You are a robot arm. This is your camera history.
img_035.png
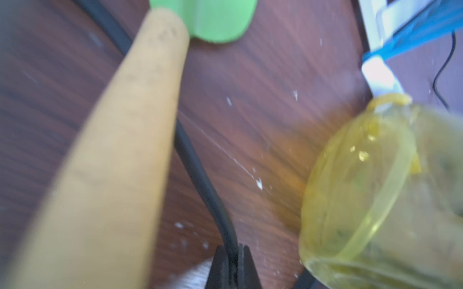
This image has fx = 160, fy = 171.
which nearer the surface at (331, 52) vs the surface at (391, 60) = The surface at (331, 52).
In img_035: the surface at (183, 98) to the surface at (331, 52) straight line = 0.130 m.
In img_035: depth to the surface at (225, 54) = 0.092 m.
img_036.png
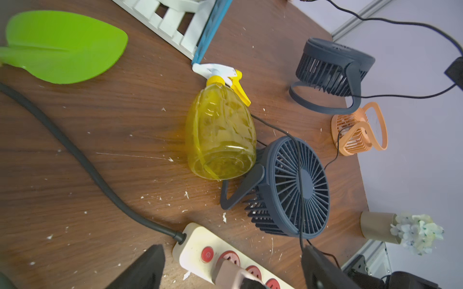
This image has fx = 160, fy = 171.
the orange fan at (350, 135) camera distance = 0.444 m.
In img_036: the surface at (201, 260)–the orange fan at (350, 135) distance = 0.474 m.
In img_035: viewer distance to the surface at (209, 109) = 0.089 m.
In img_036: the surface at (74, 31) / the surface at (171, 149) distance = 0.157 m.
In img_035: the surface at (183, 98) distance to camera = 0.083 m.
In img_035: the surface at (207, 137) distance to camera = 0.090 m.
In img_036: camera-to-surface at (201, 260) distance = 0.192 m.
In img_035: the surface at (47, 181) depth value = 0.063 m.
